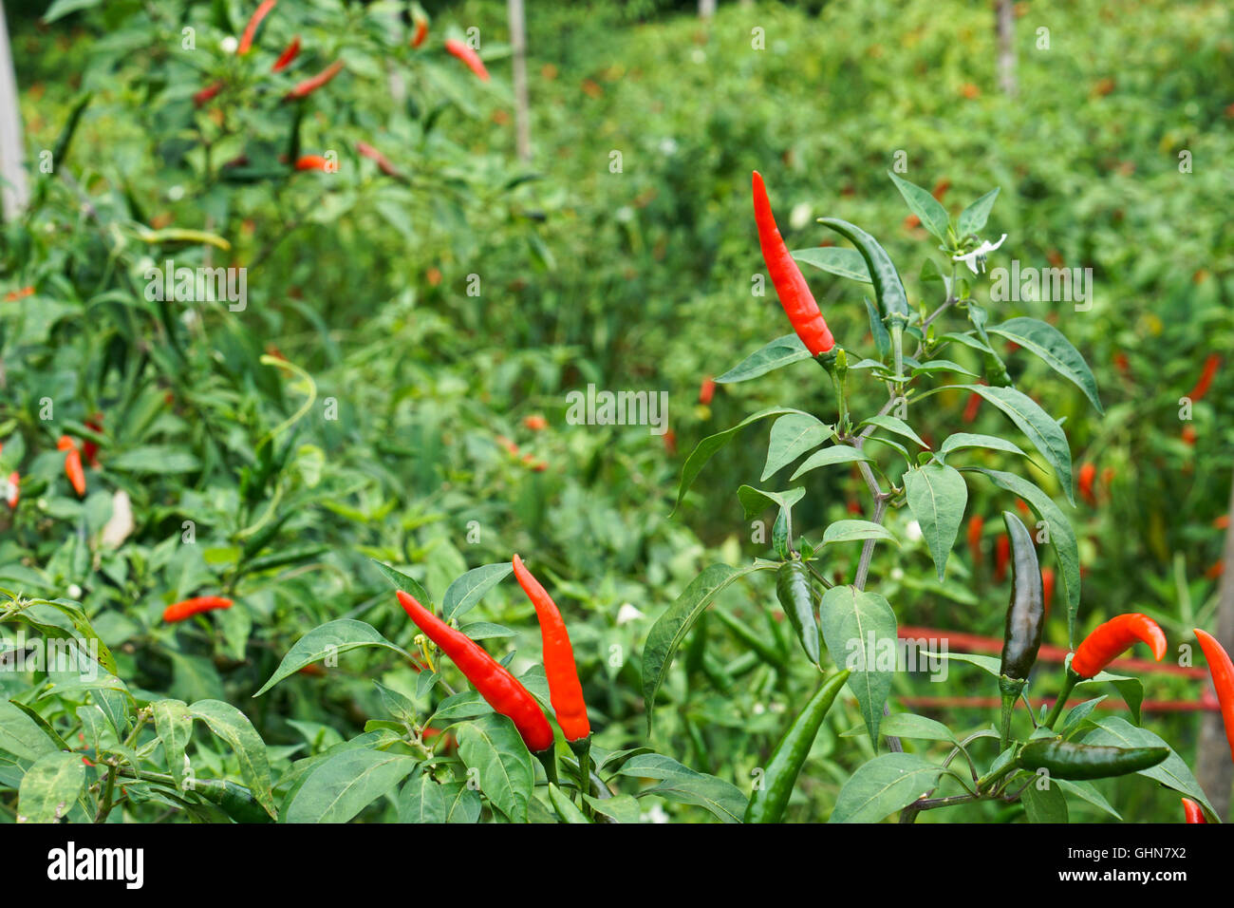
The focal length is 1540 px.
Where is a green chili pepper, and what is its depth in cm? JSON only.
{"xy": [791, 755], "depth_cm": 47.3}
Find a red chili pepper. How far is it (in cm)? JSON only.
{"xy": [790, 277], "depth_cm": 53.6}
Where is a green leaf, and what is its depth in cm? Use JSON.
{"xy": [680, 628], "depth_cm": 50.3}
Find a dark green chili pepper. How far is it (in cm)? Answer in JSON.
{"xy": [1020, 620], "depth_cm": 50.2}
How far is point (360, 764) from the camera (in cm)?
47.7
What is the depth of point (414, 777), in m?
0.485
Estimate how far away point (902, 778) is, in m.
0.478
